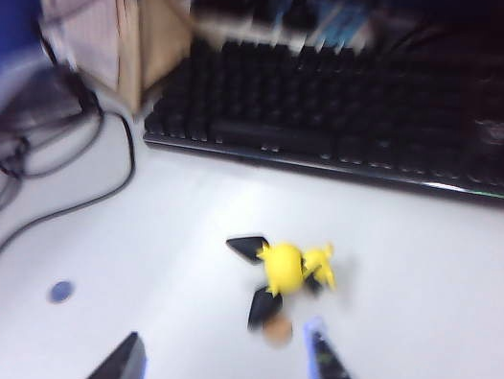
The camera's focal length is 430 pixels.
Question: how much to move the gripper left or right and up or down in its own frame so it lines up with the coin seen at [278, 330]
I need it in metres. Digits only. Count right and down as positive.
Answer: (0.014, 0.166)

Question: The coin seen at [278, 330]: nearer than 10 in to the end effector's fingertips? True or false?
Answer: true

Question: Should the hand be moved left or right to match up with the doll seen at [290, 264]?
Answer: right

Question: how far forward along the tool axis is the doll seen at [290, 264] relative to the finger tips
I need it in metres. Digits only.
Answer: 0.158

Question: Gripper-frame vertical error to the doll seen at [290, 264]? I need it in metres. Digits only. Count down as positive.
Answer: 0.131

